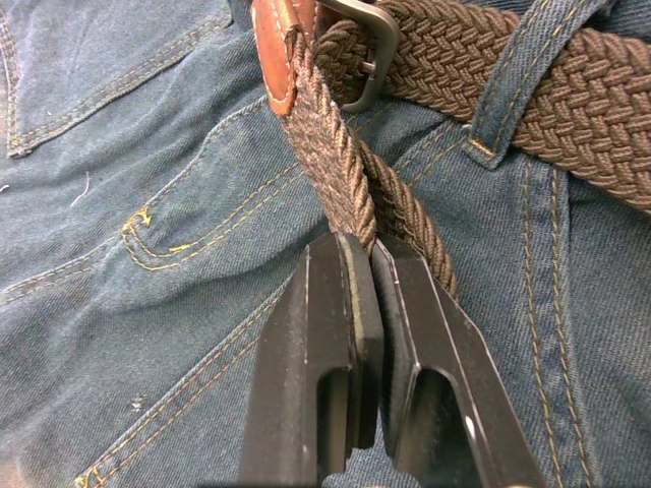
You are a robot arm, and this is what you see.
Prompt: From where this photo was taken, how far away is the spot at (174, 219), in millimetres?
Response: 149 millimetres, roughly.

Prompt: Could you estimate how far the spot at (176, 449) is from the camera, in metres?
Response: Depth: 0.140 metres.

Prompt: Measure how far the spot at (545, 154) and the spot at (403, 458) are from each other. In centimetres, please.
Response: Looks like 8.0 centimetres.

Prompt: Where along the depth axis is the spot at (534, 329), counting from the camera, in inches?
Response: Estimated at 4.0 inches.

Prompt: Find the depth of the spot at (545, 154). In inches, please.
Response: Estimated at 4.0 inches.

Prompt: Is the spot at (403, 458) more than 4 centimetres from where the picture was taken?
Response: Yes.

